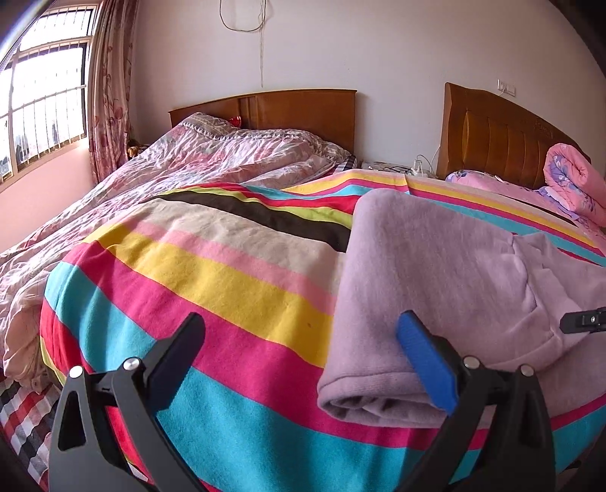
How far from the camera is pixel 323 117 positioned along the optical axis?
4.450 ft

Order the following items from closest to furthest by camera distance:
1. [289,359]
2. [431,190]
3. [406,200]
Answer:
[289,359]
[406,200]
[431,190]

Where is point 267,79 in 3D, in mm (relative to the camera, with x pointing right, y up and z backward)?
(-239, 1183, -1308)

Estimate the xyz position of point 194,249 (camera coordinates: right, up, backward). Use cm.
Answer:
(-10.9, -0.1, -21.9)

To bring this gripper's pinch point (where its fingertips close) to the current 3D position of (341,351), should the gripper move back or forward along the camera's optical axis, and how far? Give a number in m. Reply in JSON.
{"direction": "back", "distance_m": 0.022}

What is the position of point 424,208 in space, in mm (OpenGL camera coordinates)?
(123, 41, -210)

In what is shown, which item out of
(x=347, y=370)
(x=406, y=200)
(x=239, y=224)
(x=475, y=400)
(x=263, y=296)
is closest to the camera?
(x=475, y=400)

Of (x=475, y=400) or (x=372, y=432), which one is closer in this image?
(x=475, y=400)

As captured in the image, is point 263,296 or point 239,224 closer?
point 263,296

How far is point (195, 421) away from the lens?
102mm

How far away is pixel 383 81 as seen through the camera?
45.72 inches

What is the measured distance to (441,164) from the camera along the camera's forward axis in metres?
1.281

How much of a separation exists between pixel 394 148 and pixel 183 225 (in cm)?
152.4

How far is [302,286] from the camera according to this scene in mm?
188

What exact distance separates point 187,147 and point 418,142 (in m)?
1.517

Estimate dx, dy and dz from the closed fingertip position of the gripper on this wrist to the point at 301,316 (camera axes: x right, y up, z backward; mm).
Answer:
(0, -14, -35)

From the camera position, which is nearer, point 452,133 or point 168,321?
point 168,321

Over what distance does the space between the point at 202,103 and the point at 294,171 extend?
116.1 centimetres

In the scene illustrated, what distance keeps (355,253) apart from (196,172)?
116.1cm

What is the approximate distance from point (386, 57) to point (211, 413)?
1739 mm

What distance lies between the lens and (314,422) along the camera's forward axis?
0.108 m

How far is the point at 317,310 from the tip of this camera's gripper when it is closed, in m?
0.048

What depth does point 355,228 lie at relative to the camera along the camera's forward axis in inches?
7.76

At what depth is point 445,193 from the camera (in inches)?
15.81

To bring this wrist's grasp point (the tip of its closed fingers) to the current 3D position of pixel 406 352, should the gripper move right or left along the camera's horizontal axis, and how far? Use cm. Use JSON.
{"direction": "right", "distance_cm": 5.0}

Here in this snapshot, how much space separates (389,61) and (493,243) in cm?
153.9

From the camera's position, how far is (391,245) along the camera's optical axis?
0.559ft
